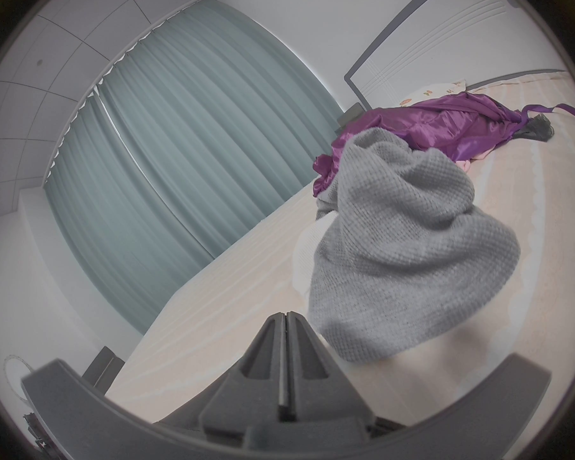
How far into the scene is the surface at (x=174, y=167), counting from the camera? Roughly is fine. Somewhere near 45 inches.
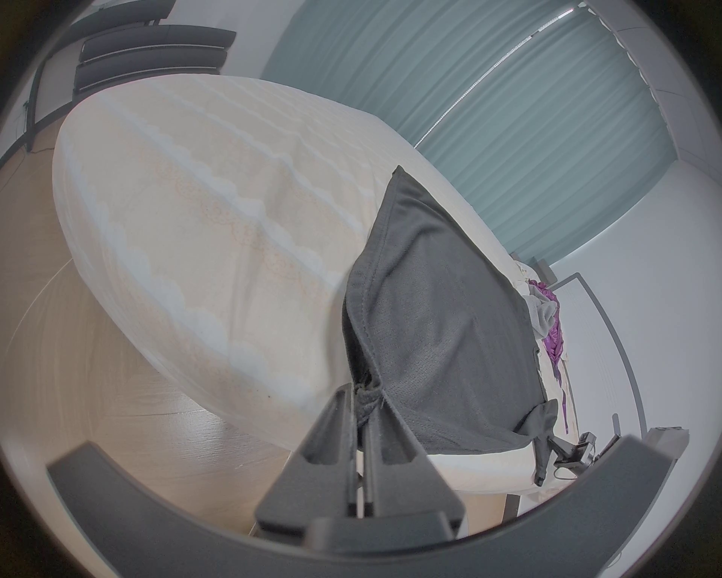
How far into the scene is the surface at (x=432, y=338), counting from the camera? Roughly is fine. Somewhere near 7 inches.
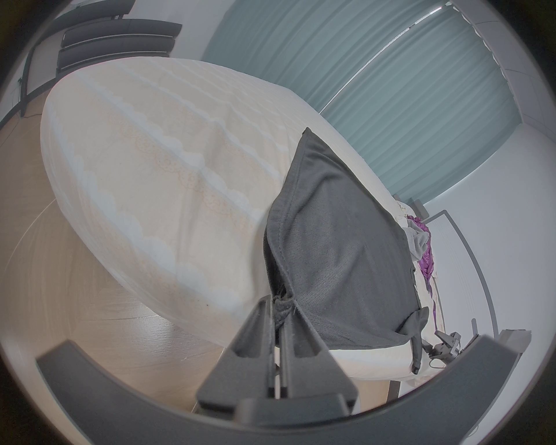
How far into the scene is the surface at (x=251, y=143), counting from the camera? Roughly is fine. Somewhere near 7 inches.
